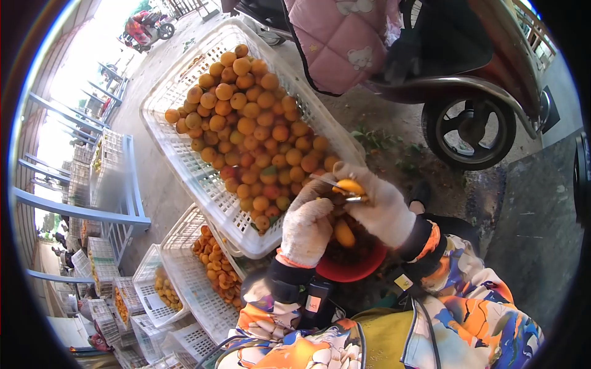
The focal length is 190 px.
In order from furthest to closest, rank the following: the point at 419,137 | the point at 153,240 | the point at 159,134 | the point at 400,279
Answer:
the point at 153,240, the point at 419,137, the point at 159,134, the point at 400,279

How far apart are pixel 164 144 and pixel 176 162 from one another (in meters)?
0.061

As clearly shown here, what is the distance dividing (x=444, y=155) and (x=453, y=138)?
6.97 inches

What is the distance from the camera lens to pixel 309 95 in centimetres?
36.8

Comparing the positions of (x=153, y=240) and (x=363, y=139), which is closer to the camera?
(x=363, y=139)

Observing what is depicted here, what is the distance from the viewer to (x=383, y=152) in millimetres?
779

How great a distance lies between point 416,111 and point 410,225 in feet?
2.609

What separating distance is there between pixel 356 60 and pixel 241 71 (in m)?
0.302

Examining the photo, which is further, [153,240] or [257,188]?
[153,240]

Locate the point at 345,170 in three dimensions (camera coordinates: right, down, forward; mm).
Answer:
(62, -16, 262)

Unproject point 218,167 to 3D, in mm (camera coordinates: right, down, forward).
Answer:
(-272, -47, 572)

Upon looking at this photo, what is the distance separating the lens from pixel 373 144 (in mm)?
796

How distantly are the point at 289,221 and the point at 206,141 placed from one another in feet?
1.407

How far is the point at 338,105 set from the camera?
87.7 cm

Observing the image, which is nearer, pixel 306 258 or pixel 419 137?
pixel 306 258

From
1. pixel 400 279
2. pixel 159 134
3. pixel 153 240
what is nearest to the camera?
pixel 400 279

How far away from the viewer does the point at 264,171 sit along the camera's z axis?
21.71 inches

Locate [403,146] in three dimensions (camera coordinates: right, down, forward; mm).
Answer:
(445, -153, 734)

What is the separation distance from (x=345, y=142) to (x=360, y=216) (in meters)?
0.193

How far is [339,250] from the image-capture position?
0.680 m

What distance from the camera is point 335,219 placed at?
0.322 m

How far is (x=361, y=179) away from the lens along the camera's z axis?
9.71 inches

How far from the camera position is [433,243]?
0.689ft
